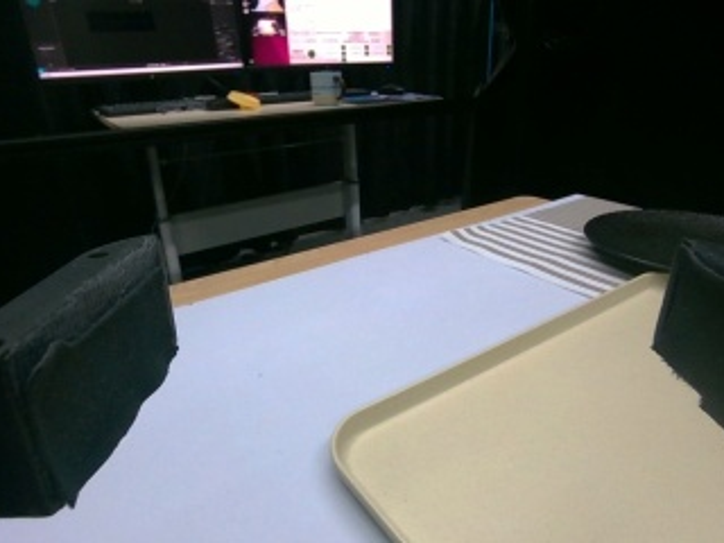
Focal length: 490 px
Query: Could you estimate how far the tray @ <580, 431> is from the camera?
Result: approx. 27.9 cm
Query: Please determine how far apart the surface at <338, 21> and the tray @ <580, 431> are.
Result: approx. 178.0 cm
Query: Can you tell me whether the surface at <338, 473> or the surface at <417, 277> is closer to the camera?
Result: the surface at <338, 473>
